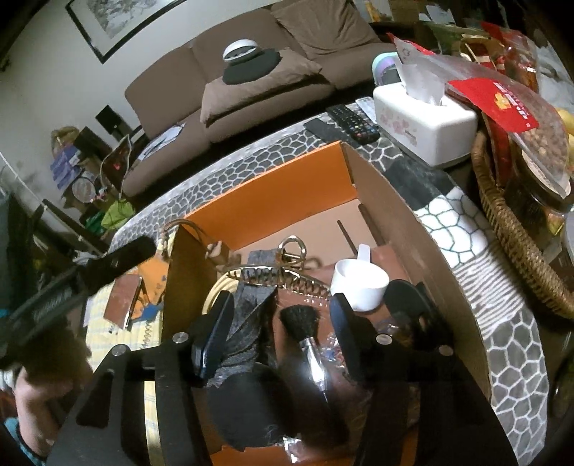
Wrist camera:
Q: Please report the distance between the lens and point (189,131).
A: Close to 928 mm.
Q: point (166,133) or point (436,156) nearer to camera
A: Point (436,156), by the look of it.
Q: Determine whether point (151,182) is positioned farther from the camera than point (282,214). (Y/N)
A: Y
Q: Which is further off, point (326,172) or point (156,289)?
A: My answer is point (156,289).
